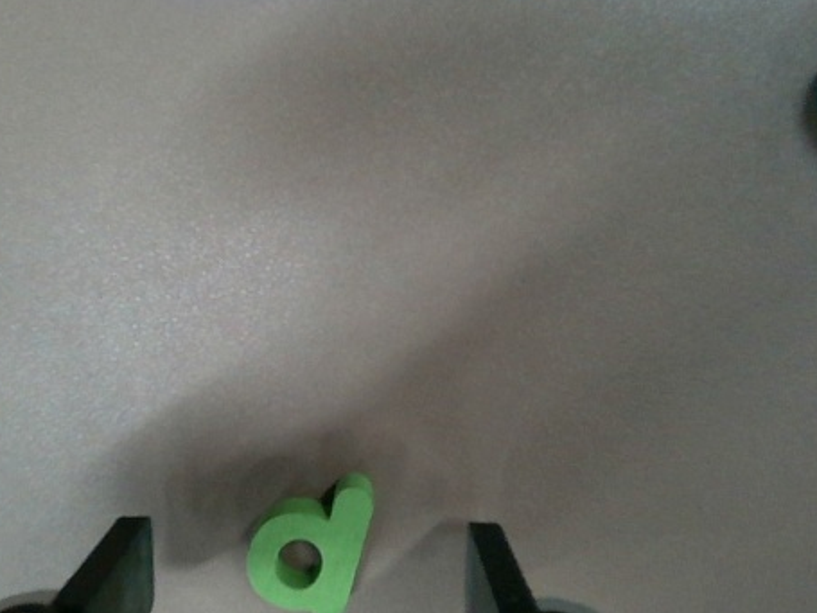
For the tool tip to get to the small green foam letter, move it 0.2 inches to the right, 0.6 inches up and 0.5 inches back.
